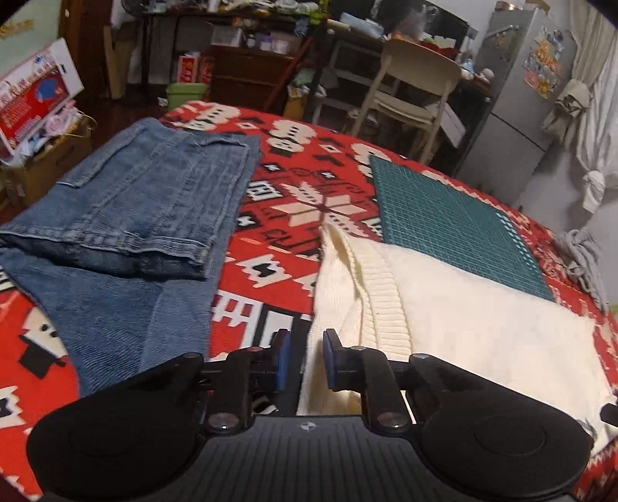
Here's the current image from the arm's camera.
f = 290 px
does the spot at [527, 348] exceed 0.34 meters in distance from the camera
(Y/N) N
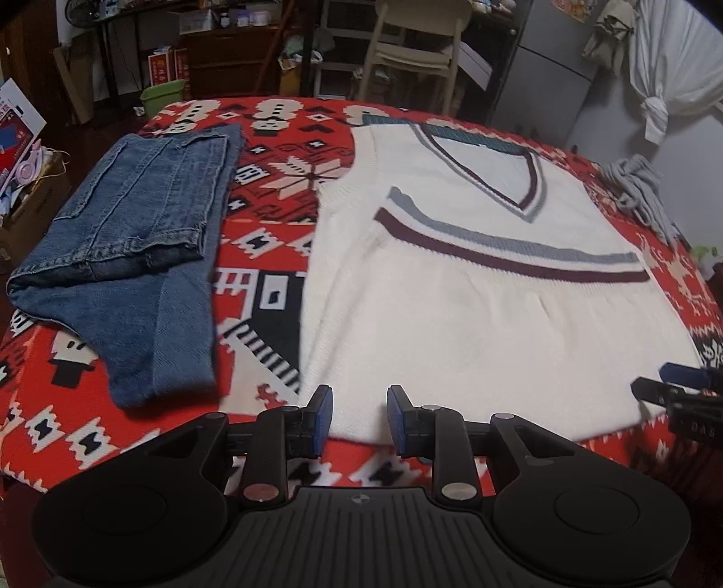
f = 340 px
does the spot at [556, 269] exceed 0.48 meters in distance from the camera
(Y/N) N
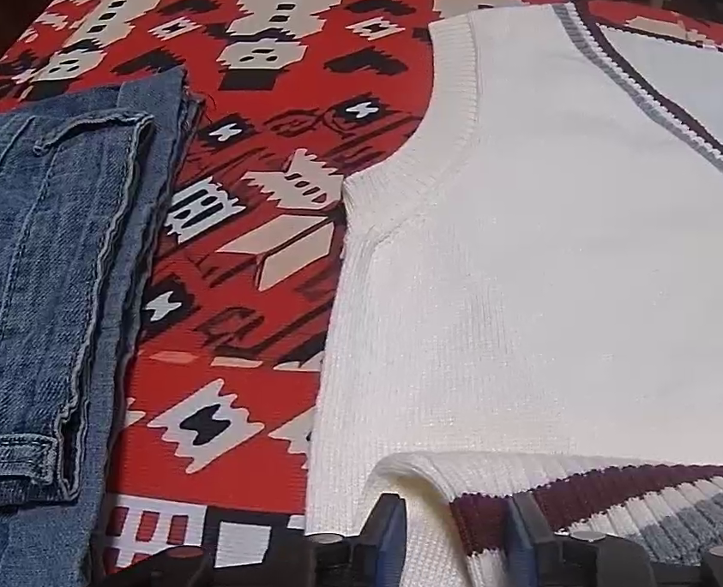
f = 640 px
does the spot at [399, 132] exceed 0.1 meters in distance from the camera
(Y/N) Y
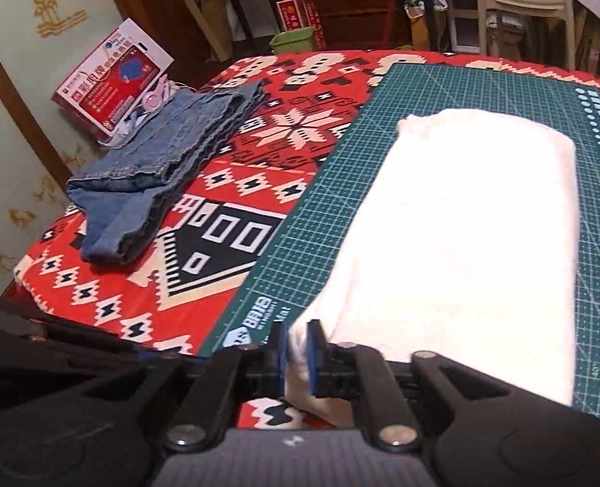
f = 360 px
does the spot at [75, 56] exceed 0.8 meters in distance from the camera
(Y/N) Y
